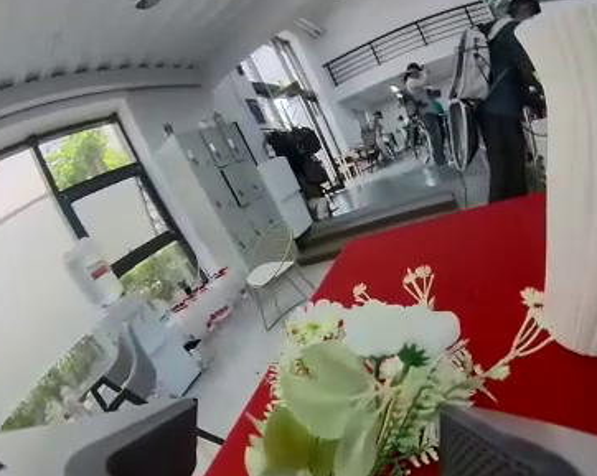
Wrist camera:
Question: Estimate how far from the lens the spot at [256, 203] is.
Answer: 113.8 inches.

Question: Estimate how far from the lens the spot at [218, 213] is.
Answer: 96.1 inches.

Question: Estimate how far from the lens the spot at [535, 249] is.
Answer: 10.3 inches.

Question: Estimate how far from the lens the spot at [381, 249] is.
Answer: 18.9 inches.

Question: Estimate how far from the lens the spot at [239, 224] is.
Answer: 103.0 inches.

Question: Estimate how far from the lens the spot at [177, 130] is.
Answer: 108.2 inches.

